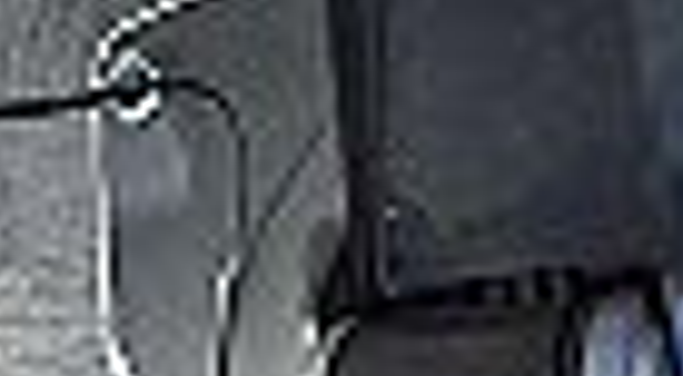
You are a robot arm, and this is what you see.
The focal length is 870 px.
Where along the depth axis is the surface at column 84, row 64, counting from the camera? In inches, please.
41.8 in, roughly.

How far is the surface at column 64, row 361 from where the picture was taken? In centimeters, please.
Close to 110.8 cm.

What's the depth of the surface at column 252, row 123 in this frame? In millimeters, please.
About 601 mm from the camera.

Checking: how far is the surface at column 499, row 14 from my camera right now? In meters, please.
Roughly 0.538 m from the viewpoint.

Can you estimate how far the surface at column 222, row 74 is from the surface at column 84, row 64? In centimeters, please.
Straight line: 51.1 cm.

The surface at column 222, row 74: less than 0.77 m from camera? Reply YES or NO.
YES

